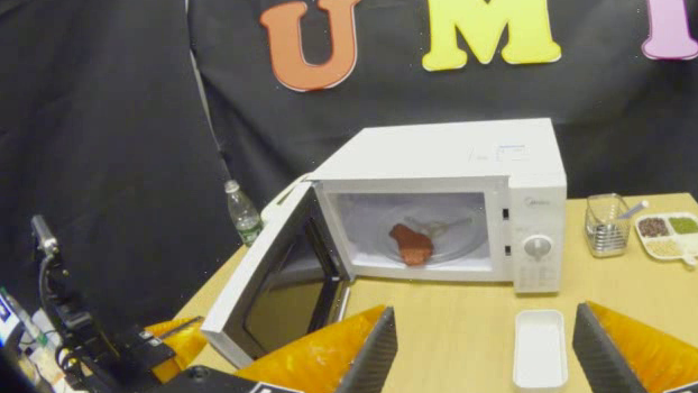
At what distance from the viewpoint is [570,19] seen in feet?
2.16

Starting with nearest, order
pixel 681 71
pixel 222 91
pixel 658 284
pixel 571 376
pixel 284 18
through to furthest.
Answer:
pixel 571 376 < pixel 658 284 < pixel 681 71 < pixel 284 18 < pixel 222 91

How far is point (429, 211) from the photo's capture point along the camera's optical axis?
79.3cm

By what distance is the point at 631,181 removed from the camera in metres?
0.76

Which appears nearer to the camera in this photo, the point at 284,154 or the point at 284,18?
the point at 284,18

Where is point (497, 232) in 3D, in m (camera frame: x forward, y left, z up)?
(0.534, -0.233, -0.069)

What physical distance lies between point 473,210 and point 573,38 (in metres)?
0.55

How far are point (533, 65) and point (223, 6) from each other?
3.237ft

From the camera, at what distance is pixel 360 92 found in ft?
3.23

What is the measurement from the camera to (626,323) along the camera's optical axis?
0.09 meters

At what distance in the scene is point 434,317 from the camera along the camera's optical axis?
22.80 inches

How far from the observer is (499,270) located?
0.58 m

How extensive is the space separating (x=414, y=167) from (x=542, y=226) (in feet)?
0.74

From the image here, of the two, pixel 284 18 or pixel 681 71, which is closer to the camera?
pixel 681 71

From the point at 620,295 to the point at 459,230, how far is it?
363 millimetres

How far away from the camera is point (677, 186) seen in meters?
0.69

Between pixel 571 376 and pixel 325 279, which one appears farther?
pixel 325 279

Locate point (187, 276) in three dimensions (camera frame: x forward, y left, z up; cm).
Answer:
(106.6, 55.0, -29.1)

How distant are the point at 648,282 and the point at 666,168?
0.49 meters

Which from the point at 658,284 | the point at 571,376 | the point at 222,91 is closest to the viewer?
the point at 571,376

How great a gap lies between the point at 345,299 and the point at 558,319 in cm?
38.5

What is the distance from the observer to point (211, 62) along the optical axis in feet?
3.51

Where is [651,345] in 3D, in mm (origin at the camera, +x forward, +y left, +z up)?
(77, -91, -60)
